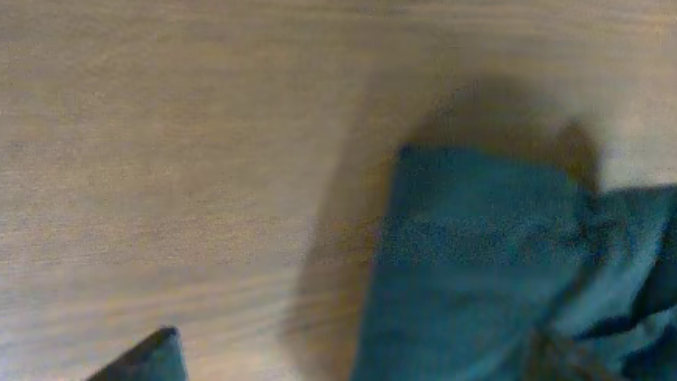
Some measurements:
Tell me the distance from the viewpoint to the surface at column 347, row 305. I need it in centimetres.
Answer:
Depth: 29.4 cm.
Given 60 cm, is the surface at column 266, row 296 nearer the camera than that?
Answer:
yes
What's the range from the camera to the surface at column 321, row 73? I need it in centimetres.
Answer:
Around 27.3 cm.
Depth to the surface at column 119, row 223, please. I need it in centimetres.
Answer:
Close to 25.5 cm.
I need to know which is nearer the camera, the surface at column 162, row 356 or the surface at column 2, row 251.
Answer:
The nearer one is the surface at column 162, row 356.
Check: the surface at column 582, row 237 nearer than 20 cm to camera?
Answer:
no
